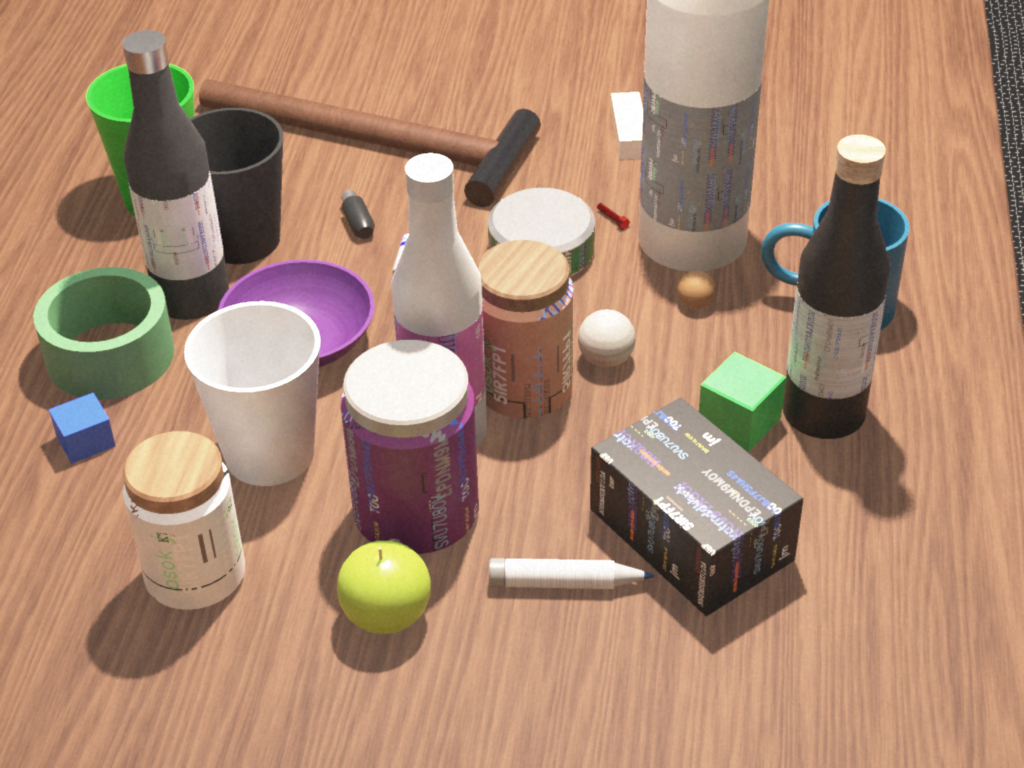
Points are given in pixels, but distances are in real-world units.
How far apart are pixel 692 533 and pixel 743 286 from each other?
1.071 ft

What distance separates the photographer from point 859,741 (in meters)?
1.064

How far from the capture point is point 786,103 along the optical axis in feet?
5.115

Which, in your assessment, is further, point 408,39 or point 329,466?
point 408,39

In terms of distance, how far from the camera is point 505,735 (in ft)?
3.517

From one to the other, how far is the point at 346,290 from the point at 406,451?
277 mm

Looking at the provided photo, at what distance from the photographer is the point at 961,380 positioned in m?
1.294

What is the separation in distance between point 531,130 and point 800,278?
39.3 centimetres

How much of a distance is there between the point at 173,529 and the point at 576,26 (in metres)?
0.762

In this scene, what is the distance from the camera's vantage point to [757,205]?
145.2 centimetres

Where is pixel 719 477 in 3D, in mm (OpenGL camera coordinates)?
(135, -61, -1142)

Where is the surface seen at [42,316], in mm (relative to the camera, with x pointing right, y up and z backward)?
(-345, 50, -1293)

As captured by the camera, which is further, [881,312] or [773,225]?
[773,225]

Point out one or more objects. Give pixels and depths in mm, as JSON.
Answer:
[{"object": "cube", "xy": [743, 399], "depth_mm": 1221}, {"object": "ball", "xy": [606, 338], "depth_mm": 1282}]

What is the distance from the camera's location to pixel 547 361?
123.3cm

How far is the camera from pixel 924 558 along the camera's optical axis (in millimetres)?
1169

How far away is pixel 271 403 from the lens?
116.2cm
